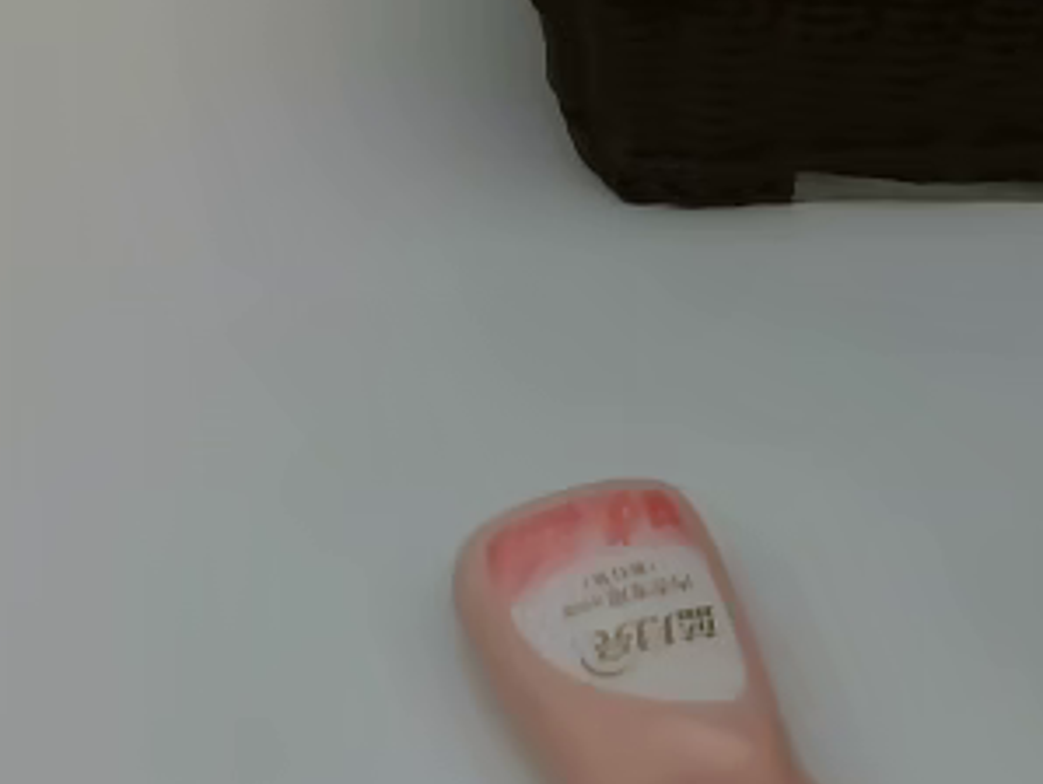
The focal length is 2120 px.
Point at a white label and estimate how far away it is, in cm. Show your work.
Pixel: (631, 621)
Opposite edges: (516, 623), (733, 623)
Span in pixels = 733 - 516 = 217 px
Real span ≈ 4.3 cm
Distance = focal length * real span / span in pixels = 2120 * 4.3 / 217 = 42.0 cm
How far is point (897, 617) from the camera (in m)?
0.454
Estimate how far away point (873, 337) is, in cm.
50.3
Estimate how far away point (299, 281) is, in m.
0.508
